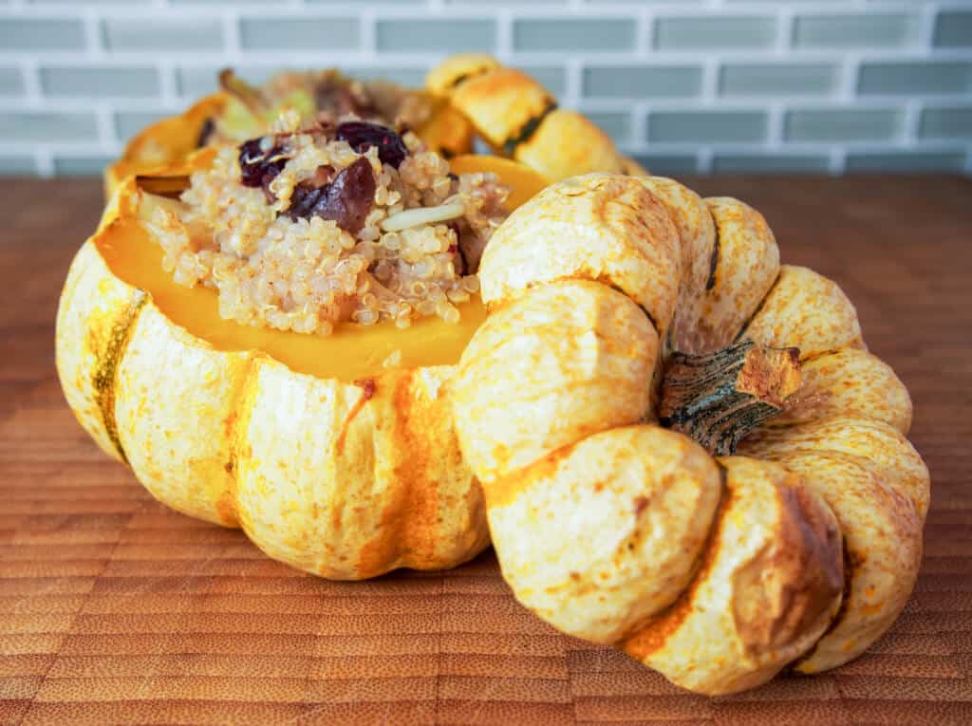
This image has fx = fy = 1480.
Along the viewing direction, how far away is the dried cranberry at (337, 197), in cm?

26.5 cm.

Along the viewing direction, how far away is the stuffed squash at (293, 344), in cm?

25.6 cm.

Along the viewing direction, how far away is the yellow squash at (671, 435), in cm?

23.3 cm.

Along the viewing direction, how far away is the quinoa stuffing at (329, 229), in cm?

26.0 cm.

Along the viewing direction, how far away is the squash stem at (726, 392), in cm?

24.8 cm.

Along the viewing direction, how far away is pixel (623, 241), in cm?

24.4 cm.

